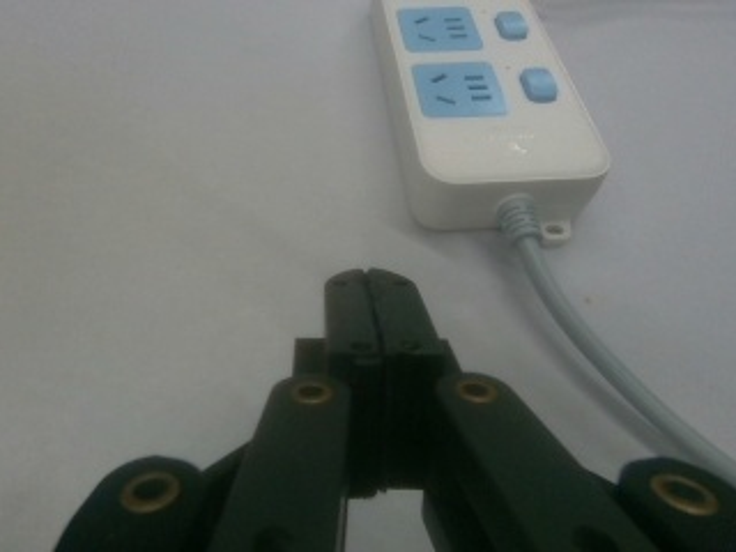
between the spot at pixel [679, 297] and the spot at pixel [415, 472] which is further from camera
spot at pixel [679, 297]
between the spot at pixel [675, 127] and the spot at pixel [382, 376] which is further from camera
spot at pixel [675, 127]
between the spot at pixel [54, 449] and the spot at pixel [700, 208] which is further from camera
spot at pixel [700, 208]
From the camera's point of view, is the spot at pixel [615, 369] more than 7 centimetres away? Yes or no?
yes
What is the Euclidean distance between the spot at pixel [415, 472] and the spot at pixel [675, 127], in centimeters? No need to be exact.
24
